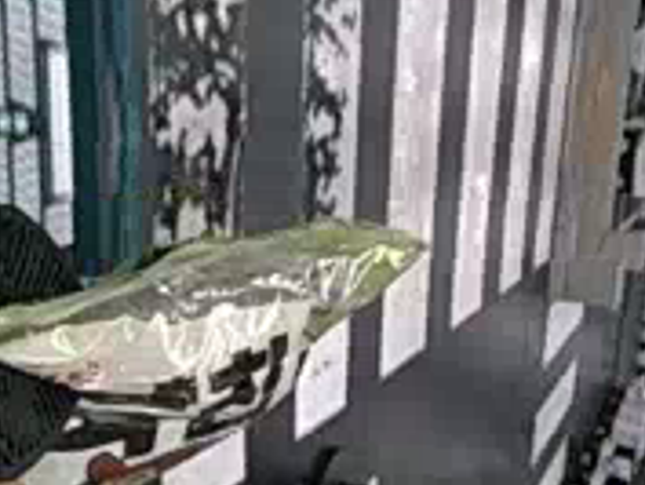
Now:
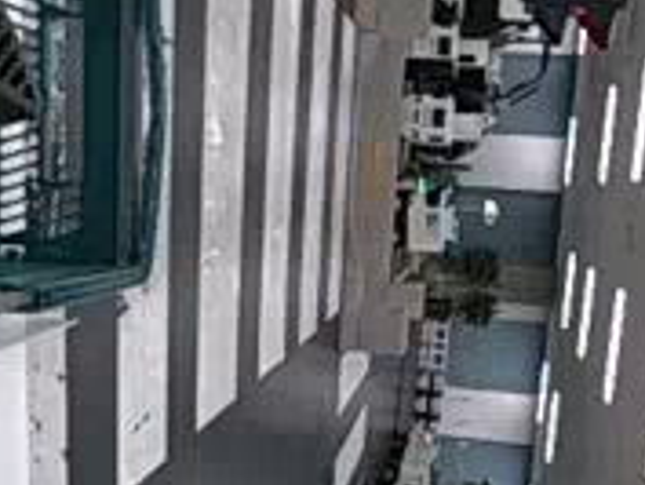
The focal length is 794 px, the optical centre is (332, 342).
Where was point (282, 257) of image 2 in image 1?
[483, 203]
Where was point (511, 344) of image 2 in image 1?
out of view
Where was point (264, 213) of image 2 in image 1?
[462, 160]
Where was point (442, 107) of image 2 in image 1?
out of view
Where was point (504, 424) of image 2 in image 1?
out of view
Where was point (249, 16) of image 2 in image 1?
out of view
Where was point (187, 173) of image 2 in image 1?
[376, 123]
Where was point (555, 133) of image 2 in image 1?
out of view
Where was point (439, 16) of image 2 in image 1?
out of view
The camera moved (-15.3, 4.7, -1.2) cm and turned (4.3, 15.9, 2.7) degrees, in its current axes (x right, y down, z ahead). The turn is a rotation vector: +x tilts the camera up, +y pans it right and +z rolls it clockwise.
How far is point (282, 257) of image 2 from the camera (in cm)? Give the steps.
Same point in image 1: (483, 203)
Lens distortion: small
Corrected for the turn = (483, 203) rotated by (-4.3, -15.9, -2.7) degrees = (255, 264)
Disparity in x = 255 - 282 = -27 px
Pixels from centre = 255 - 332 = -77 px
Depth = (focal length · move right - pixels from centre · move ahead) / disparity = (794 · (-15.3) - (-77) · (-1.2)) / (-27) = (-12148.2 - 92.4) / (-27) = -12240.6 / (-27) = 453.4 cm
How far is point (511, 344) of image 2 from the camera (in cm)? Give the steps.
Same point in image 1: out of view, so can't triangulate
Estimated depth ≈ 1297.1 cm
